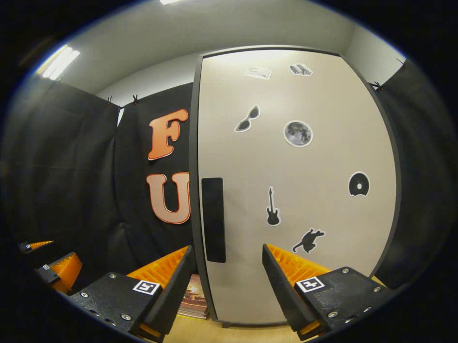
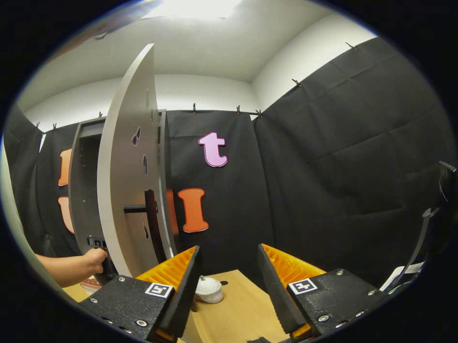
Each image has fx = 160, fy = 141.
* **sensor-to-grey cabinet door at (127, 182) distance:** 0.165 m
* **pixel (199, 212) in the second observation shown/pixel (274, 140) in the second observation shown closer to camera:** pixel (199, 212) in the second observation shown
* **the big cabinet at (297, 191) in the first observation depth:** 0.219 m
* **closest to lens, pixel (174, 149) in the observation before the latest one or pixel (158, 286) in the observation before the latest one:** pixel (158, 286) in the observation before the latest one
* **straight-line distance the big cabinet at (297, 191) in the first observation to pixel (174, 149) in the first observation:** 0.625 m
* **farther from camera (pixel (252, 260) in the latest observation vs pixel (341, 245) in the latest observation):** pixel (252, 260) in the latest observation
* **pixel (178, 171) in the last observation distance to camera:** 0.919 m
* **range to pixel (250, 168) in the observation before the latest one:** 0.238 m
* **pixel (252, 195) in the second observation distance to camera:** 1.055 m
